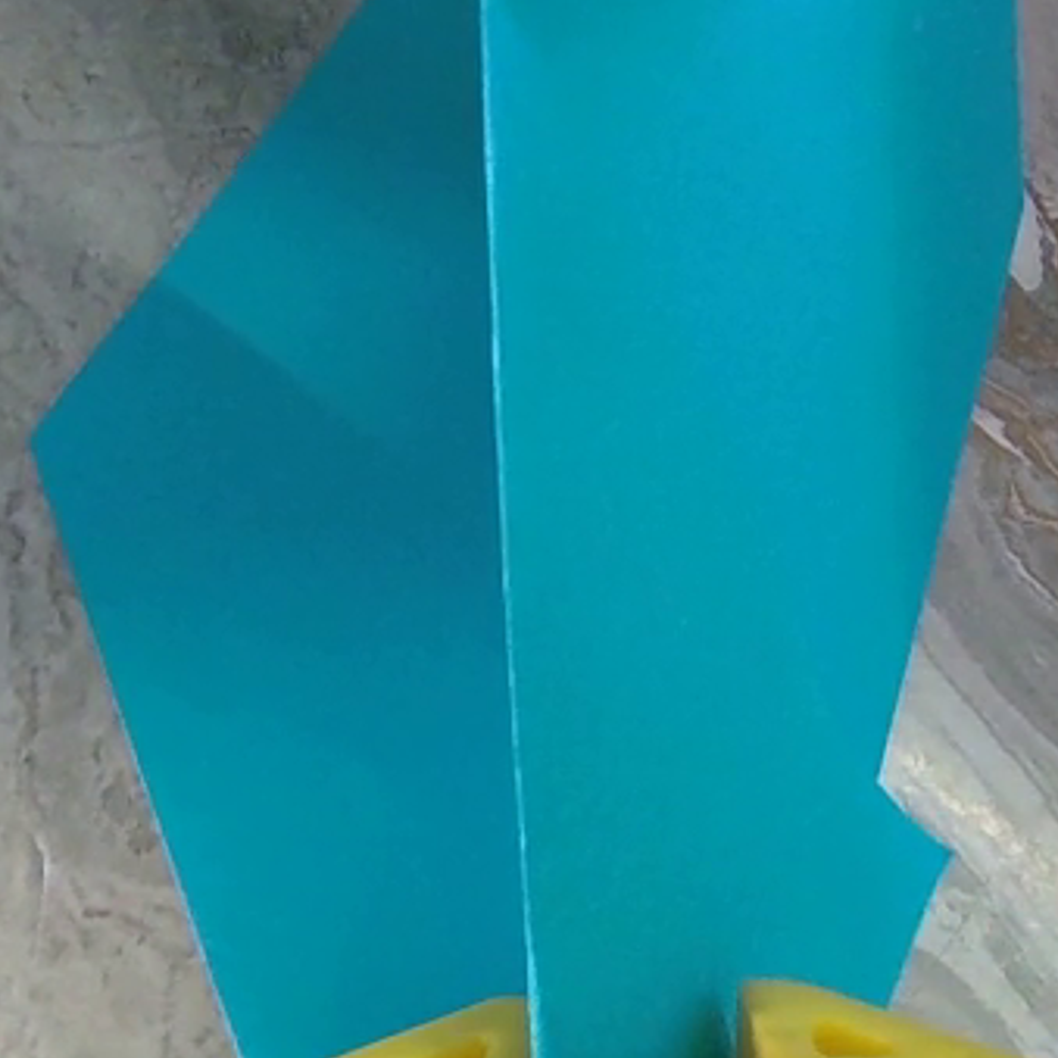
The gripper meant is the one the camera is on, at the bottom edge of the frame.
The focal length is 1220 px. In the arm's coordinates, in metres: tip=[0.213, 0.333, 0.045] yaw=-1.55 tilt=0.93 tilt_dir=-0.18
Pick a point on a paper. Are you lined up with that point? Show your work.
Paper: pixel (700, 463)
Spot straight below the gripper: (654, 1049)
Error right in the picture ≈ 0.002 m
Error up in the picture ≈ 0.044 m
Picture right, in the arm's axes = (cos(yaw), sin(yaw)) = (cos(-1.55), sin(-1.55)) = (0.021, -1.000)
Picture up, in the arm's axes = (-sin(yaw), cos(yaw)) = (1.000, 0.021)
Move = error right · picture right + error up · picture up = 0.002 · (0.021, -1.000) + 0.044 · (1.000, 0.021) = (0.044, -0.001) m
Goal = tip + move = (0.213, 0.333) + (0.044, -0.001) = (0.257, 0.332) m
Distance to move = √(0.044² + (-0.001)²) = 0.044 m
Lined up (within 0.02 m)? 0.044 ≥ 0.02, so no
